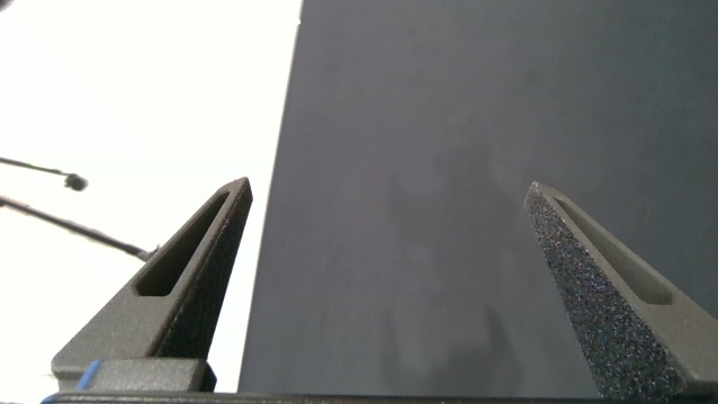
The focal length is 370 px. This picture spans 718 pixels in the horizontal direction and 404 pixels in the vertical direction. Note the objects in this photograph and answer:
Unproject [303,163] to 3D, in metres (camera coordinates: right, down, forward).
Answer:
(-0.072, -0.049, 0.473)

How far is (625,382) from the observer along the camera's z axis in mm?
78

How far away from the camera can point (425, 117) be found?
44.6 cm

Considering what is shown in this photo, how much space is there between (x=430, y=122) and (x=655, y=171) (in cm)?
23.2

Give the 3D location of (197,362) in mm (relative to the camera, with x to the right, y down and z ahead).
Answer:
(-28, 28, 64)

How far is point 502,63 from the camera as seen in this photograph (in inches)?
17.35

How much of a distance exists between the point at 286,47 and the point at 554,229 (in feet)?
1.744

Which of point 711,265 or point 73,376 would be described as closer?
point 73,376

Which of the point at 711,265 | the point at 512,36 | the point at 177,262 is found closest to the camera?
the point at 177,262

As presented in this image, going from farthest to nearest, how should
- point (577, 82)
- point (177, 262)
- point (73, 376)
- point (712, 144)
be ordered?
point (577, 82), point (712, 144), point (177, 262), point (73, 376)

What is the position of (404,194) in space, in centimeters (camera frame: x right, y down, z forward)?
(5.2, -0.9, 42.2)

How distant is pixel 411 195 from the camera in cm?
41.9

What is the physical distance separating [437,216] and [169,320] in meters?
0.353

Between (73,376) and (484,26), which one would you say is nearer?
(73,376)

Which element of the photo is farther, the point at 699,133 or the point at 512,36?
the point at 512,36

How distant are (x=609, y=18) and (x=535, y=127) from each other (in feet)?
0.537

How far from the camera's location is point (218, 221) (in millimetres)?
98

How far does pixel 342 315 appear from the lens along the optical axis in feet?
1.301

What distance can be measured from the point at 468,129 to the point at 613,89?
15.7 cm

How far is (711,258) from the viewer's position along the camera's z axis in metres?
0.321

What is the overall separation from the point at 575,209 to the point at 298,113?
43.9cm

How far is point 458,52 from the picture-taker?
0.463 m

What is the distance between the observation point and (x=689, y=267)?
323 millimetres
